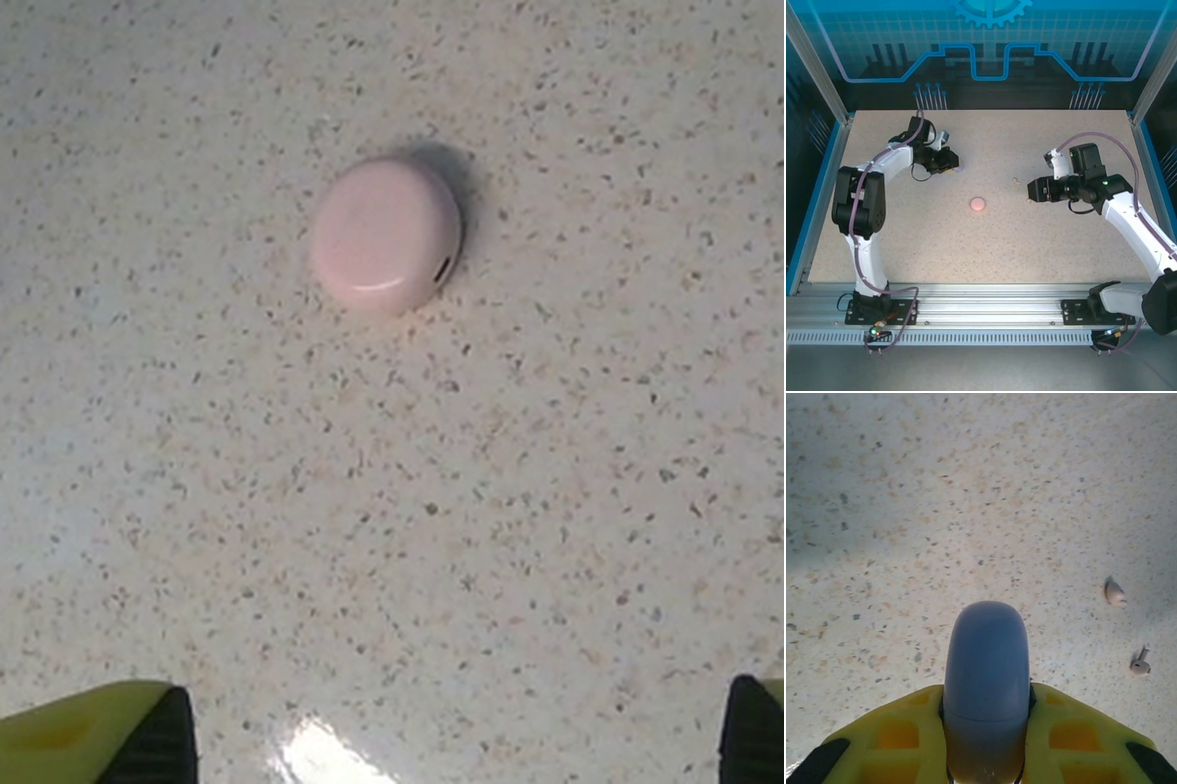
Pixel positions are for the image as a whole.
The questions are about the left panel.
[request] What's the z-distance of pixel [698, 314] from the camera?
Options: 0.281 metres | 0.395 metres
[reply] 0.281 metres
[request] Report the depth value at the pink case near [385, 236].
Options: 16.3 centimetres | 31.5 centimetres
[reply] 31.5 centimetres
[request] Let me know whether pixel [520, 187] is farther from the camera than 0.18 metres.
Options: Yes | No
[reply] Yes
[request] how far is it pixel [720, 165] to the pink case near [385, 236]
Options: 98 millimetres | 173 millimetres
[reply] 98 millimetres
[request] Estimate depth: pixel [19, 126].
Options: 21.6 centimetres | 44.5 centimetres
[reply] 44.5 centimetres
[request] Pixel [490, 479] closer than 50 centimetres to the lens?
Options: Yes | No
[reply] Yes
